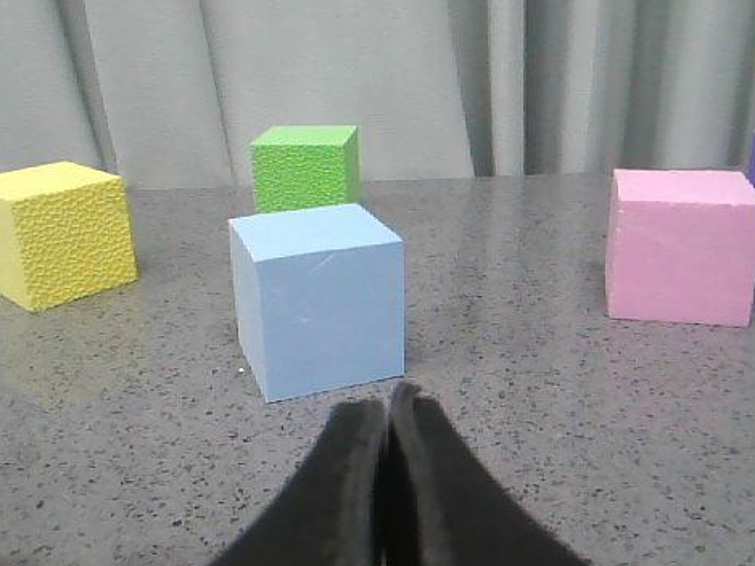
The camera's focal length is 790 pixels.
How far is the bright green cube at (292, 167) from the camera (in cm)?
51.7
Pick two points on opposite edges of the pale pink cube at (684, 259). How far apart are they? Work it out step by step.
True size ≈ 7.6 cm
Opposite edges: (680, 320), (690, 171)
Apparent size = √((690 − 680)² + (320 − 171)²) = 149 px
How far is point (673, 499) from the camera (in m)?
0.253
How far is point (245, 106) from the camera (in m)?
0.626
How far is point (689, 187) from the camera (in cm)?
37.7
